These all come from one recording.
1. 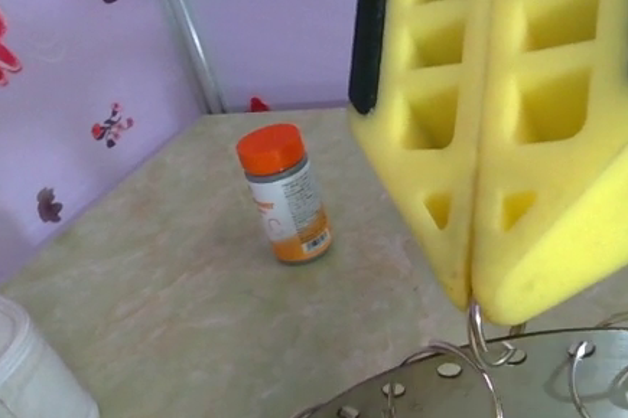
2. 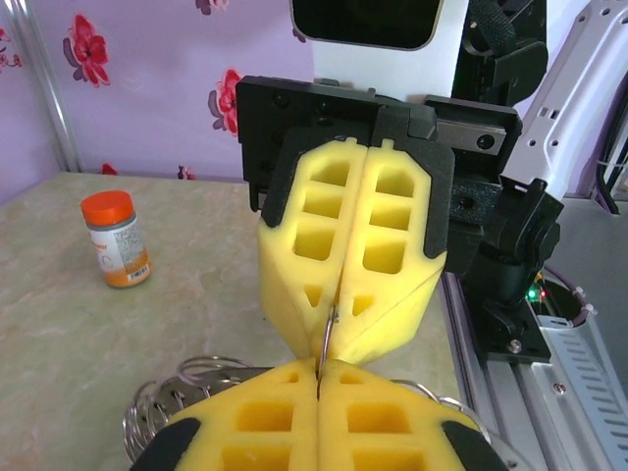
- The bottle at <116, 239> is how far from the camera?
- 429 millimetres
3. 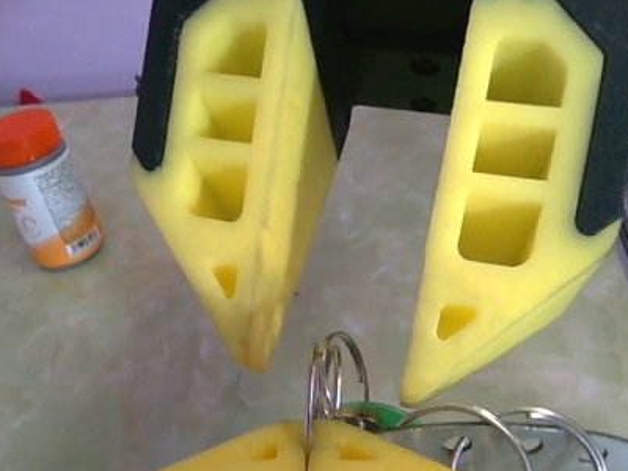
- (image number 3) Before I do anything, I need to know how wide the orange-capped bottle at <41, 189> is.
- 48 millimetres
